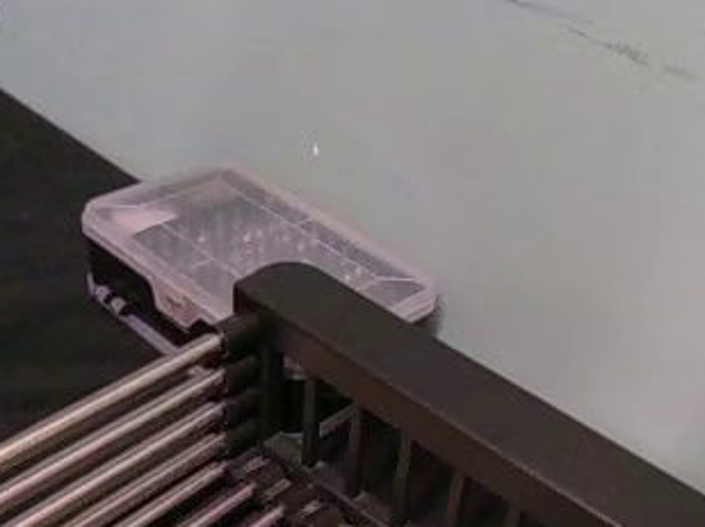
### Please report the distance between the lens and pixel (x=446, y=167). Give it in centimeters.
38.9 cm.

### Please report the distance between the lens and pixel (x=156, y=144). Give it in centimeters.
55.1 cm.

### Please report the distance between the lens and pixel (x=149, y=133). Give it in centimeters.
55.4 cm.

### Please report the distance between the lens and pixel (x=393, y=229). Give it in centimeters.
42.6 cm.

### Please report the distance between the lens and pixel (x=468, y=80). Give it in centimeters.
36.5 cm.

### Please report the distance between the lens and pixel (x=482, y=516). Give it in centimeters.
29.3 cm.

